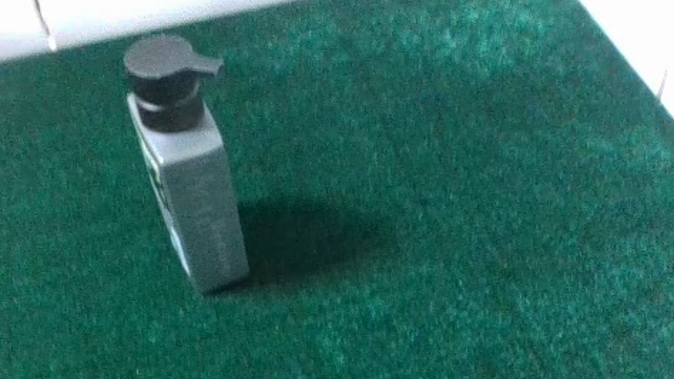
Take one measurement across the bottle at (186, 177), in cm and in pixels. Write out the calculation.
Physical span ≈ 14.2 cm
Opposite edges: (168, 35), (201, 291)
Span in pixels = sqrt((201 - 168)^2 + (291 - 35)^2) = 258 px
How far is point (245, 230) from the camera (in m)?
0.521
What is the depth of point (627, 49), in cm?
64.0
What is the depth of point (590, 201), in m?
0.523
